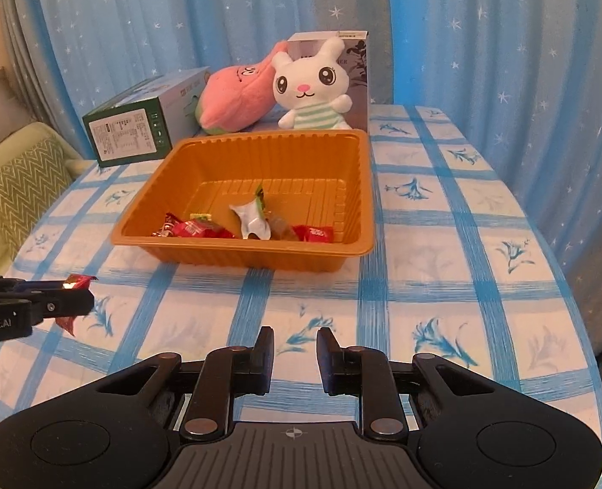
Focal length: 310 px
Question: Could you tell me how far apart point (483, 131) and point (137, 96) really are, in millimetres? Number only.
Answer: 773

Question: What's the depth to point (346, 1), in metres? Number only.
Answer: 0.522

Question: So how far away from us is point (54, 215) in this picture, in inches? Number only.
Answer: 18.4

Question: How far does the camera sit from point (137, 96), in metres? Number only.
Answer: 0.521

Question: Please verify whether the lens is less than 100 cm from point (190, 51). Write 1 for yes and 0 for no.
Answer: 1

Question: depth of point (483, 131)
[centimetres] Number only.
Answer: 64.3

